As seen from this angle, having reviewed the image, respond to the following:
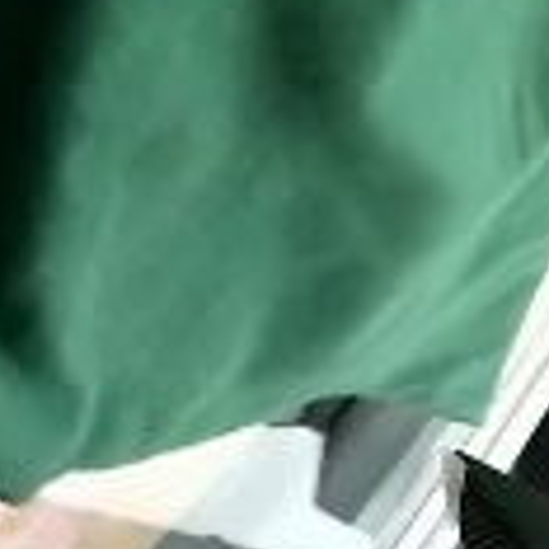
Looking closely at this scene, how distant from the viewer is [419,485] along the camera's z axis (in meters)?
0.523

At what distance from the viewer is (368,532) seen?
494 millimetres

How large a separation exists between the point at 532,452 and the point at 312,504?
0.200 metres

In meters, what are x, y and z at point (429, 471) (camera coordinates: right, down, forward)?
(0.071, 0.091, 0.521)

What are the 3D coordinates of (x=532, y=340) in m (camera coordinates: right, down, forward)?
(0.142, 0.036, 0.630)

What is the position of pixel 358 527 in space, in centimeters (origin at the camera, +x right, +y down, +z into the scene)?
(3.6, 10.8, 47.8)

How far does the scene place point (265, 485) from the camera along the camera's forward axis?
0.395 m

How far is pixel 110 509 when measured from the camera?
0.992 feet

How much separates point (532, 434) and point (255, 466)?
26.0 cm

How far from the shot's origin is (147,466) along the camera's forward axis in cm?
31.2

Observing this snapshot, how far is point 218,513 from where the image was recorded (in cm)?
37.0

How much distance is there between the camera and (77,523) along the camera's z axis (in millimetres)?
289

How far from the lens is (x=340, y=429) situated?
0.438m

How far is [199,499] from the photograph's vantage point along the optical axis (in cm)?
35.2
